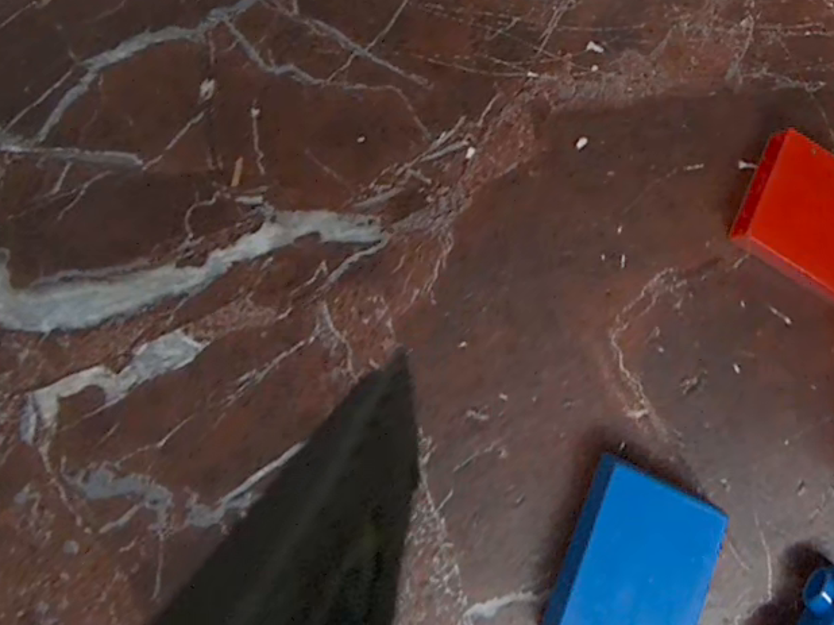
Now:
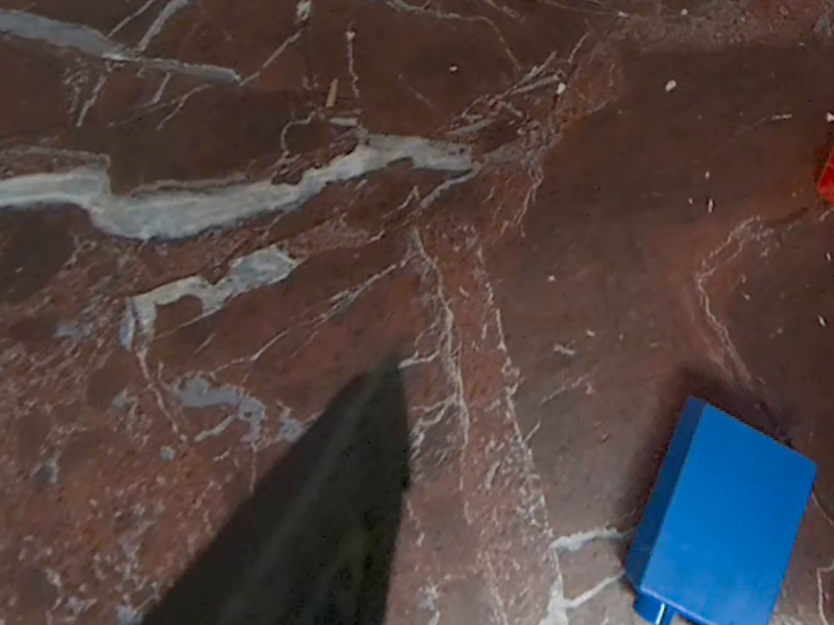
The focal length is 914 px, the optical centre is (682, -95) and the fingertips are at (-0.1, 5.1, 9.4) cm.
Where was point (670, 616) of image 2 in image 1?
out of view
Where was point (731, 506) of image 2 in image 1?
[643, 562]
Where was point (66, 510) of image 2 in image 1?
out of view
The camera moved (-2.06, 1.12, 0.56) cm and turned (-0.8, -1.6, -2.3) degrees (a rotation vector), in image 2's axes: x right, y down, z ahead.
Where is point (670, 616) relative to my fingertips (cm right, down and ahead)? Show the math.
Same point in image 1: out of view, so can't triangulate
Depth by eye ≈ 20.7 cm
Right of the camera ≈ -0.3 cm
Down from the camera ≈ 15.1 cm
Offset = (right, down, depth) - fingertips = (-0.3, 15.1, 20.7) - (-0.1, 5.1, 9.4) = (-0.2, 10.0, 11.3) cm
Between the fingers? no
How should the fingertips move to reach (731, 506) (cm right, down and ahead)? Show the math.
Same point in image 1: (643, 562)
Lens distortion: small
Corrected for the turn = (643, 562) rotated by (0.8, 1.6, 2.3) degrees = (643, 541)
Parallax in x = 643 - 731 = -88 px
Pixels from centre = 643 - 682 = -39 px
Depth = (focal length · move right - pixels from centre · move ahead) / parallax = (914 · (-2.06) - (-39) · 0.56) / (-88) = (-1882.84 - (-21.84)) / (-88) = -1861 / (-88) = 21.1 cm
Right of the camera ≈ 1.1 cm
Down from the camera ≈ 13.0 cm
Offset = (right, down, depth) - fingertips = (1.1, 13.0, 21.1) - (-0.1, 5.1, 9.4) = (1.2, 7.9, 11.7) cm
Between the fingers? no
